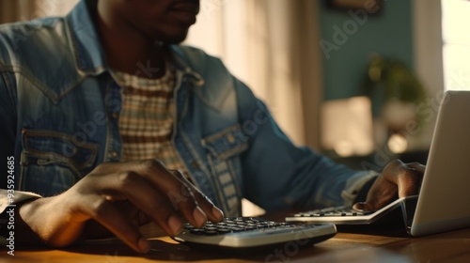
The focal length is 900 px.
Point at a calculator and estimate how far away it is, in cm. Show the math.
Pixel: (254, 234)
Edge pixels: (173, 238), (335, 232)
Size in pixels = √((335 - 173)² + (238 - 232)²) = 162 px
Real size ≈ 16.0 cm
Distance = focal length × real size / size in pixels = 900 × 16.0 / 162 = 88.9 cm
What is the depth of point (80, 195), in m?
0.893
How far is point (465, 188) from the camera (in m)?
0.957
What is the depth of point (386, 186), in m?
1.100
